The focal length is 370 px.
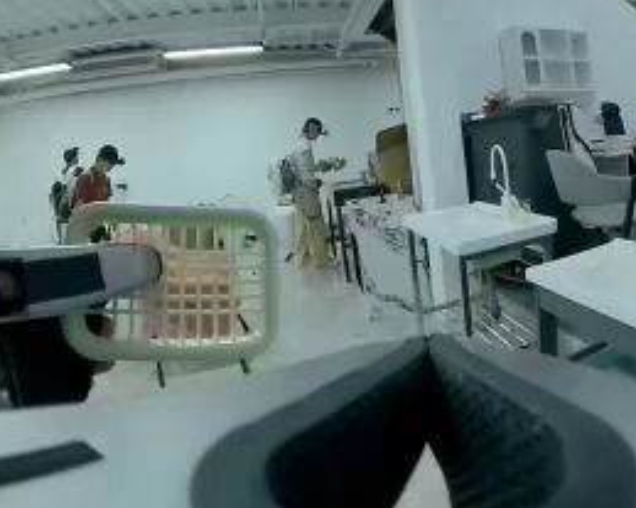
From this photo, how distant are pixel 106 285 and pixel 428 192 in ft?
7.25

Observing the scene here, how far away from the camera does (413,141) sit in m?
3.00

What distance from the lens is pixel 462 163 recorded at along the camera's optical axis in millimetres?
2114

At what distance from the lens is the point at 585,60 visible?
2658mm

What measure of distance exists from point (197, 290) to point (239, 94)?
5.32 m

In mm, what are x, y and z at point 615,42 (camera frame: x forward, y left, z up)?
(2801, -3282, 2296)

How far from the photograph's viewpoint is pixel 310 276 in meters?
3.89

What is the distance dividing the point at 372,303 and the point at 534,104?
5.544ft

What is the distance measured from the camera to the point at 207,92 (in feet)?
16.18

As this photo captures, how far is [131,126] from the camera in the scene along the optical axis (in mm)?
4987

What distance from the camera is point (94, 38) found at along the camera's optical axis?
11.969ft

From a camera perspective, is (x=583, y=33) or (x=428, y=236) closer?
(x=428, y=236)

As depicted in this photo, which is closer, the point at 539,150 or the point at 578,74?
the point at 539,150

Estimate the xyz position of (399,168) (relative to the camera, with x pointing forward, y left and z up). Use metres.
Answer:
(3.226, -0.712, 0.762)

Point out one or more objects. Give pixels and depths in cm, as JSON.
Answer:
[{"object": "dish", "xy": [165, 280], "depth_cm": 23.2}]

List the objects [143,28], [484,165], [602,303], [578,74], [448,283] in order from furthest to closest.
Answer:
[143,28] > [578,74] > [448,283] > [484,165] > [602,303]

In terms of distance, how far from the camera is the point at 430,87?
78.31 inches

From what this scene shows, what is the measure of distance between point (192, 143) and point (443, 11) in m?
4.08
